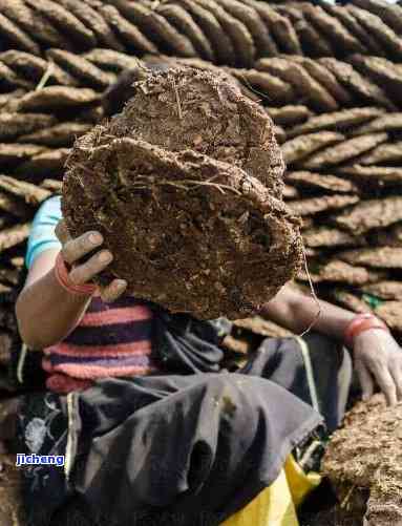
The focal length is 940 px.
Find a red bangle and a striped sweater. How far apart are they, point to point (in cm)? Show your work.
Red bangle: pixel (361, 327), depth: about 133.4 cm
Striped sweater: pixel (103, 345), depth: about 128.0 cm
Difference across the image: about 36.1 cm
Depth difference = 133.4 - 128.0 = 5.4 cm
Straight-line distance = sqrt(difference across the image^2 + depth difference^2) = sqrt(36.1^2 + 5.4^2) = 36.5 cm
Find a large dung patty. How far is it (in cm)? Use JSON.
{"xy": [188, 196], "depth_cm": 91.7}
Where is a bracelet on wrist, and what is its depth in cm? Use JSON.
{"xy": [68, 282], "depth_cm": 105.8}
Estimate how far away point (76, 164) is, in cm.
95.6
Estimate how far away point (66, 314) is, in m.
1.11
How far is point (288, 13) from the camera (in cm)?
161.5
